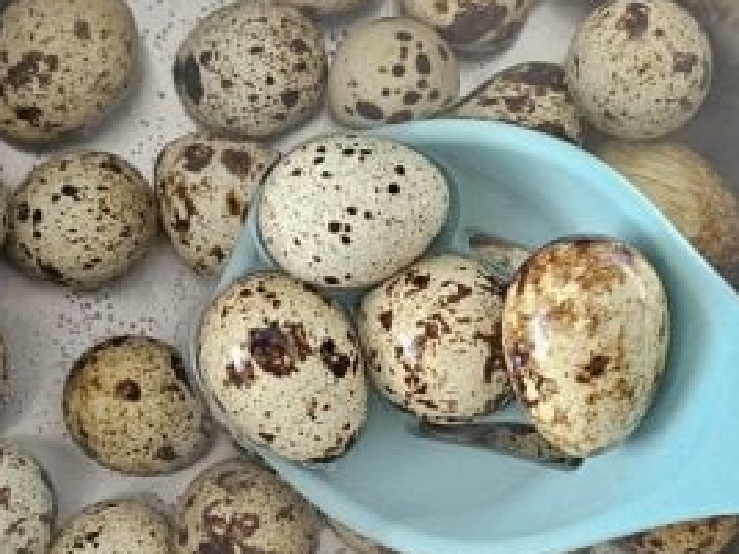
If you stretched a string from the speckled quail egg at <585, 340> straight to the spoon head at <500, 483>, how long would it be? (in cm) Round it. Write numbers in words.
five centimetres

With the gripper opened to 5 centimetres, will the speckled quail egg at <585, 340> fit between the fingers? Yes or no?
yes

